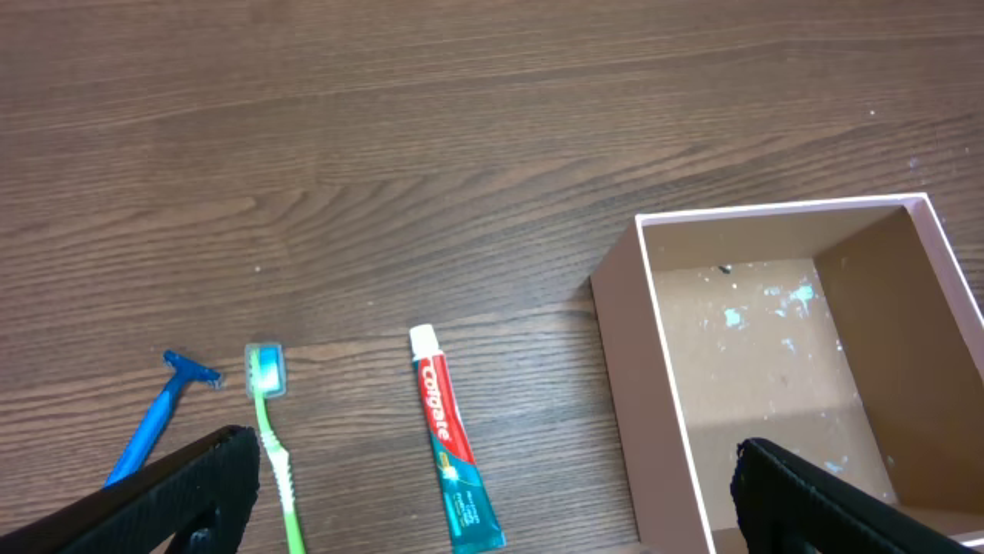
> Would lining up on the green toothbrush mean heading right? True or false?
False.
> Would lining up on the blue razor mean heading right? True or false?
False.
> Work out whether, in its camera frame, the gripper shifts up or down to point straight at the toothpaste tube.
Down.
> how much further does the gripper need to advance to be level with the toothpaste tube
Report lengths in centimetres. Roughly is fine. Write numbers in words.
Thirteen centimetres.
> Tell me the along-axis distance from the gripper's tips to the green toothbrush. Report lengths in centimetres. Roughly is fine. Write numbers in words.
Twenty centimetres.
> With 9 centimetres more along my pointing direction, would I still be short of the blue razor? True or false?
True.
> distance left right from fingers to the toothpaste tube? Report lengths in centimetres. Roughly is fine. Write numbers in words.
Left: one centimetre.
